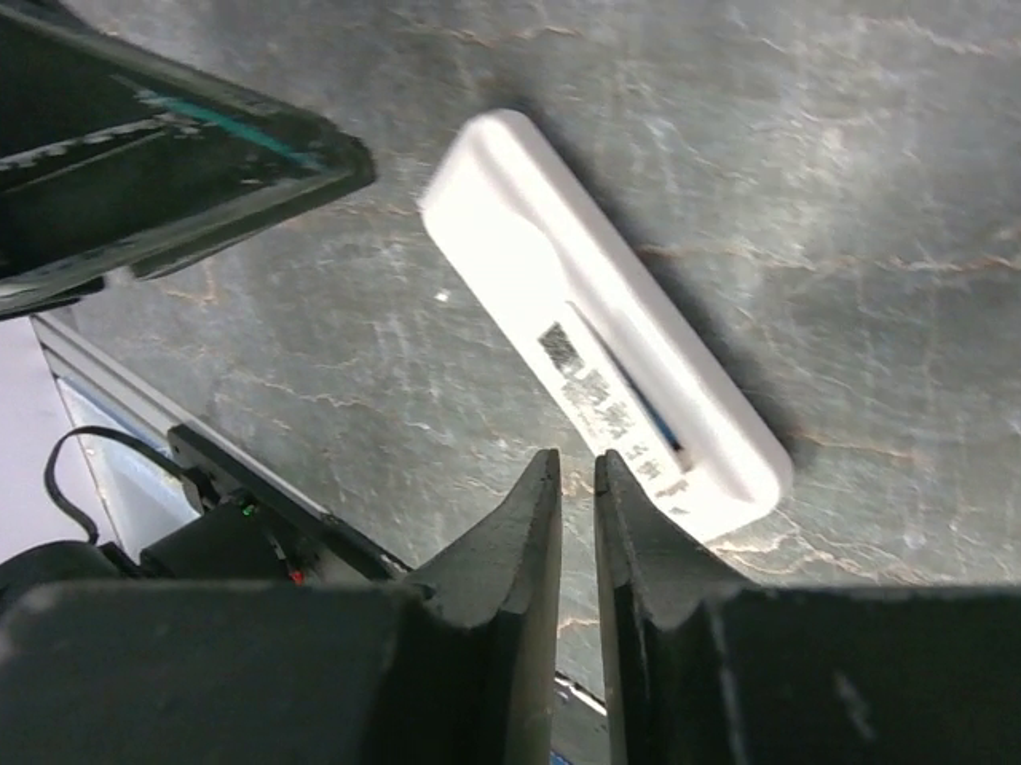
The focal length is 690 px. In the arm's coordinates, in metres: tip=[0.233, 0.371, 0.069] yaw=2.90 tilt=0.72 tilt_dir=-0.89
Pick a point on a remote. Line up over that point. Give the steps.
Remote: at (551, 287)
Going straight down, the gripper lands at: (665, 393)
Offset right in the image ≈ -0.034 m
Offset up in the image ≈ 0.022 m
Image right, in the arm's axes = (cos(yaw), sin(yaw)) = (cos(2.90), sin(2.90)) = (-0.971, 0.239)
Image up, in the arm's axes = (-sin(yaw), cos(yaw)) = (-0.239, -0.971)
Move = offset right × image right + offset up × image up = -0.034 × (-0.971, 0.239) + 0.022 × (-0.239, -0.971) = (0.028, -0.029) m
New position = tip + move = (0.233, 0.371) + (0.028, -0.029) = (0.261, 0.342) m
Distance to move = √(0.028² + (-0.029)²) = 0.040 m
Lined up to begin with (within 0.02 m)? 0.040 ≥ 0.02, so no
